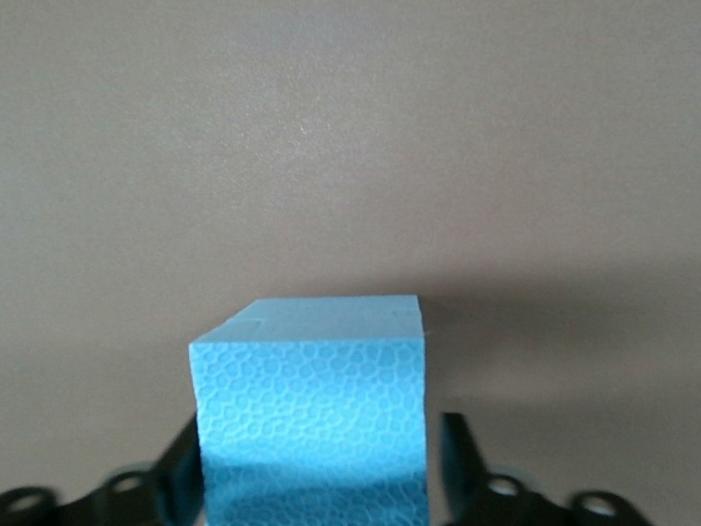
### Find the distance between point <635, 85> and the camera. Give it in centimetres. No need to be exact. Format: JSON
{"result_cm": 16}

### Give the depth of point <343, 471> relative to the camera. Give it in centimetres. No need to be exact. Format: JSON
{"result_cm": 12}

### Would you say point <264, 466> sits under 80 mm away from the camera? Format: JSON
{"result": false}

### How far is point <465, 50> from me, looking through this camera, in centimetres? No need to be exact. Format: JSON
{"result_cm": 17}

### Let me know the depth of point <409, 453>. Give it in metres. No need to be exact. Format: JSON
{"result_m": 0.12}

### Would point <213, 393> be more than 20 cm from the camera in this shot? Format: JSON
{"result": false}

